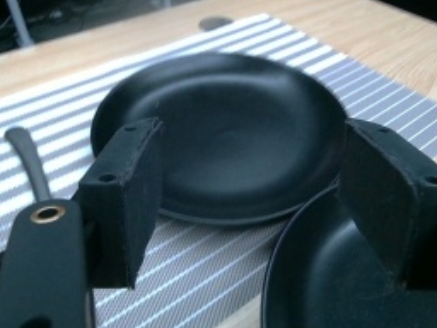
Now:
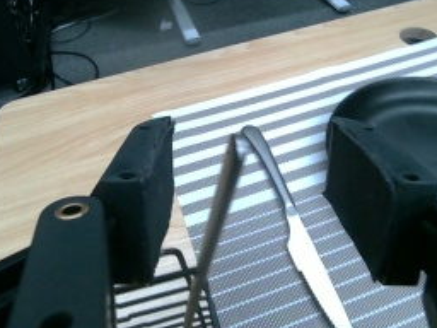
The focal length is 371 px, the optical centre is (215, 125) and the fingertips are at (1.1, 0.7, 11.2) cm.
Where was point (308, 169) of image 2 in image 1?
[80, 162]
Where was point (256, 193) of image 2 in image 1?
[9, 201]
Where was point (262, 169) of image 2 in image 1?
[22, 172]
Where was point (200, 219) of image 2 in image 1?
out of view
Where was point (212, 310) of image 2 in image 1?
out of view
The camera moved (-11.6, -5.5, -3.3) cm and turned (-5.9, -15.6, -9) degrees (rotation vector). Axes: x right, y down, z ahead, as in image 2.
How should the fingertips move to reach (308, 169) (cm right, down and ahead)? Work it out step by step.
Match in image 1: (80, 162)
Lens distortion: small
Corrected for the turn = (80, 162) rotated by (5.9, 15.6, 9) degrees = (185, 110)
Disparity in x = 185 - 308 = -123 px
Pixels from centre = 185 - 215 = -30 px
Depth = (focal length × move right - pixels from centre × move ahead) / disparity = (371 × (-11.6) - (-30) × (-3.3)) / (-123) = (-4303.6 - 99) / (-123) = -4402.6 / (-123) = 35.8 cm
Right of the camera = (x - centre x) × depth / focal length = (308 - 215) × 35.8 / 371 = 9.0 cm
Down from the camera = (y - centre y) × depth / focal length = (169 - 125) × 35.8 / 371 = 4.2 cm
Offset = (right, down, depth) - fingertips = (9.0, 4.2, 35.8) - (1.1, 0.7, 11.2) = (7.9, 3.5, 24.6) cm
Between the fingers? no
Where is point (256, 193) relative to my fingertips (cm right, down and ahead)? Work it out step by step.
Match in image 1: (9, 201)
Lens distortion: small
Corrected for the turn = (9, 201) rotated by (5.9, 15.6, 9) degrees = (122, 134)
Disparity in x = 122 - 256 = -134 px
Pixels from centre = 122 - 215 = -93 px
Depth = (focal length × move right - pixels from centre × move ahead) / disparity = (371 × (-11.6) - (-93) × (-3.3)) / (-134) = (-4303.6 - 306.9) / (-134) = -4610.5 / (-134) = 34.4 cm
Right of the camera = (x - centre x) × depth / focal length = (256 - 215) × 34.4 / 371 = 3.8 cm
Down from the camera = (y - centre y) × depth / focal length = (193 - 125) × 34.4 / 371 = 6.3 cm
Offset = (right, down, depth) - fingertips = (3.8, 6.3, 34.4) - (1.1, 0.7, 11.2) = (2.7, 5.6, 23.2) cm
Between the fingers? no
